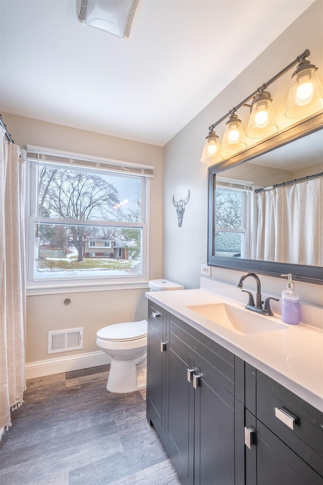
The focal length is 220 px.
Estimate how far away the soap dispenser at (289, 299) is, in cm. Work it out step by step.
Edges: (291, 273), (291, 324)
Physical span ≈ 23.3 cm
Apparent span = 324 − 273 = 51 px
Distance from the camera = focal length × physical span ÷ apparent span = 220 × 23.3 ÷ 51 = 100.5 cm
